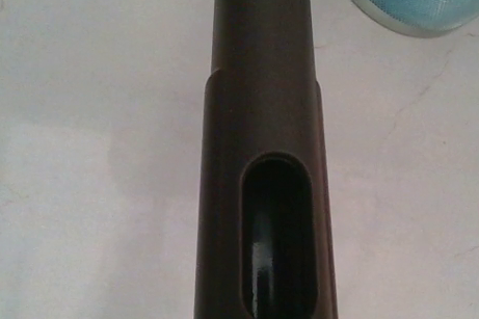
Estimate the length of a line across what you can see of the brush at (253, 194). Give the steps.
Physical size ≈ 2.3 cm
Edge pixels: (200, 194), (327, 194)
Apparent size = 327 − 200 = 127 px
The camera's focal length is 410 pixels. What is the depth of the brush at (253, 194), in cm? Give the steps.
Depth = focal length × physical size / apparent size = 410 × 2.3 / 127 = 7.4 cm
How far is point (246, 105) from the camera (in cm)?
7.4
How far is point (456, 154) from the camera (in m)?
0.44
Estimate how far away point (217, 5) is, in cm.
8.6
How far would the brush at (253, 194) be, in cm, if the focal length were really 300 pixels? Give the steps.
Depth = focal length × physical size / apparent size = 300 × 2.3 / 127 = 5.4 cm
